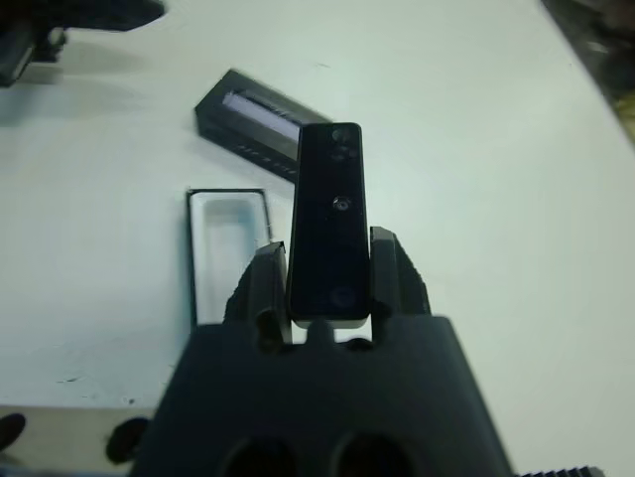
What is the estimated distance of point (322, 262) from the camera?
0.101 m

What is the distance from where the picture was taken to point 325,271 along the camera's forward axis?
3.92 inches

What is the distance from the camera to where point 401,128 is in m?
0.290

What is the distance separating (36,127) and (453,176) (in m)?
0.331

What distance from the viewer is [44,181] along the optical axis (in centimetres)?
17.9

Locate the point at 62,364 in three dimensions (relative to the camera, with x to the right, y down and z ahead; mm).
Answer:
(-138, 56, 149)

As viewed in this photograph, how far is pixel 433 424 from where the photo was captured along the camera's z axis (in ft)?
0.150

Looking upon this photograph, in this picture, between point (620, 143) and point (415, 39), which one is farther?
point (620, 143)

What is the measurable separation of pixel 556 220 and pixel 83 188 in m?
0.410

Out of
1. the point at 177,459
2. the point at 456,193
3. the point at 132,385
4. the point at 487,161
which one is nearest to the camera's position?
the point at 177,459

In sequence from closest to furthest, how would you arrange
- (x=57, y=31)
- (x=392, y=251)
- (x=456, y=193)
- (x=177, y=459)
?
(x=177, y=459) < (x=392, y=251) < (x=57, y=31) < (x=456, y=193)

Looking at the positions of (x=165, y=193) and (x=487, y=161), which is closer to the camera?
(x=165, y=193)

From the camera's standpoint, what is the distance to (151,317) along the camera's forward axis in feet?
0.555

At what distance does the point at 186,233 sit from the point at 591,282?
36.7cm

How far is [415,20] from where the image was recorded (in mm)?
376

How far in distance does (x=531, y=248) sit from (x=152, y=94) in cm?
35.2

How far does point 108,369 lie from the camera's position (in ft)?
0.508

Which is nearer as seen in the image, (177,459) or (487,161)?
(177,459)

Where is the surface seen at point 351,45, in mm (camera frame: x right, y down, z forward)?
(26, -228, 319)

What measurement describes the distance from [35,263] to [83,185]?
0.055 meters

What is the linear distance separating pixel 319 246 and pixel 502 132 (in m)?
0.338

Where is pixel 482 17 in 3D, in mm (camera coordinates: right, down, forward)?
(233, -358, 436)

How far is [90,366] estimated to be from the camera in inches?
6.02
